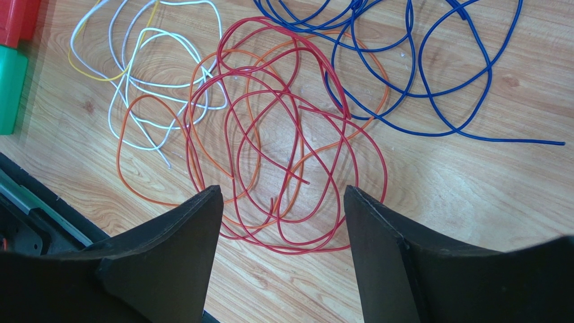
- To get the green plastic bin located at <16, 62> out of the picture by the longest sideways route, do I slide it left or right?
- Right.
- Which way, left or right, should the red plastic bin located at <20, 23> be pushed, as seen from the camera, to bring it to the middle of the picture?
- Right.
